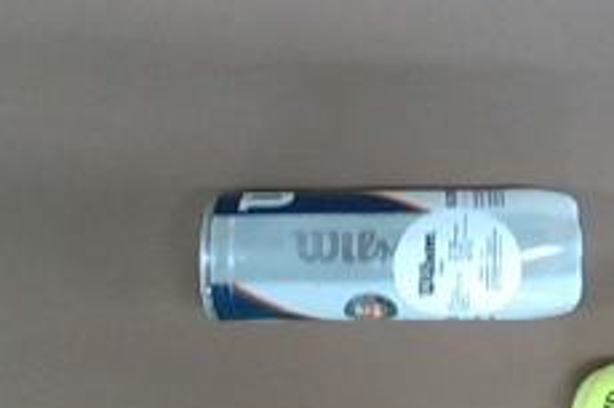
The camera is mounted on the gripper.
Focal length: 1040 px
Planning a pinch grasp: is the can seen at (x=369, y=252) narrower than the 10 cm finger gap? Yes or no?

Yes

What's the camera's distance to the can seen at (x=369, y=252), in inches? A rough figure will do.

About 22 in

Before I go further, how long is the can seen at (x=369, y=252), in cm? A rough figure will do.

About 21 cm

